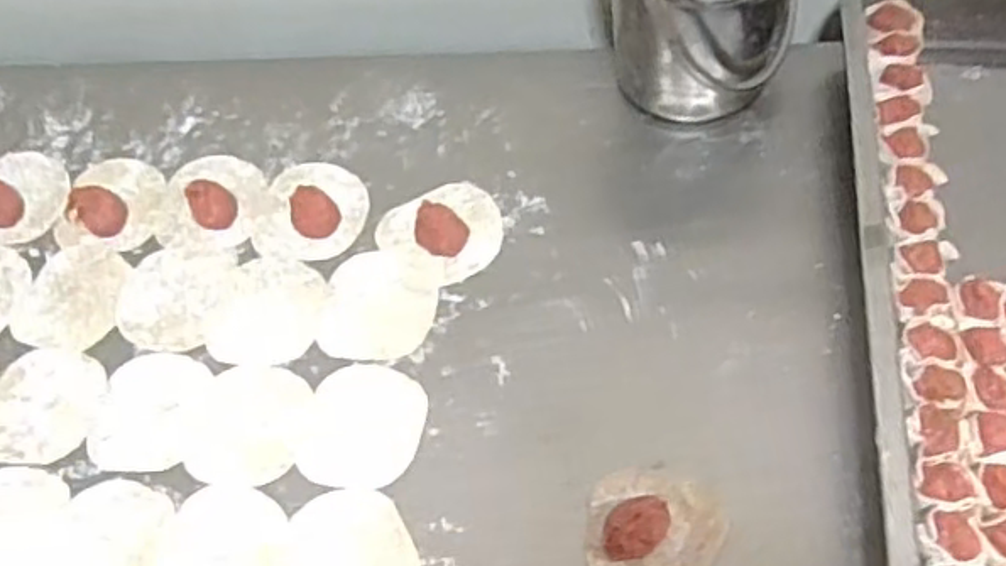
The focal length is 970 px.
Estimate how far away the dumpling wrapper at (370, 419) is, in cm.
59.2
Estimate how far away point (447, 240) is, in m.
0.644
